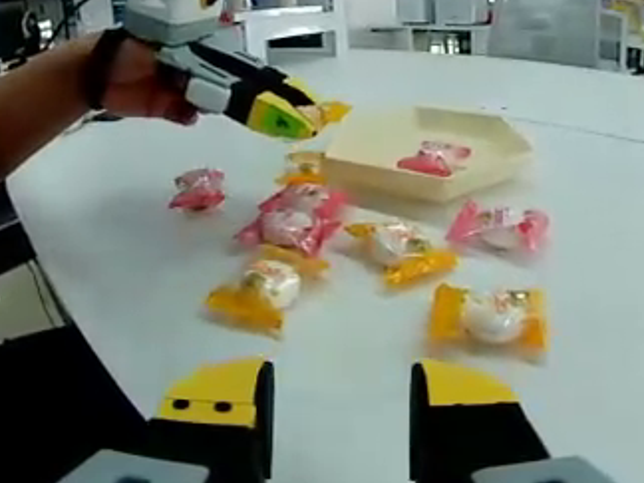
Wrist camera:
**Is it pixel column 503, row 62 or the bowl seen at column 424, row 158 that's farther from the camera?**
The more distant is pixel column 503, row 62.

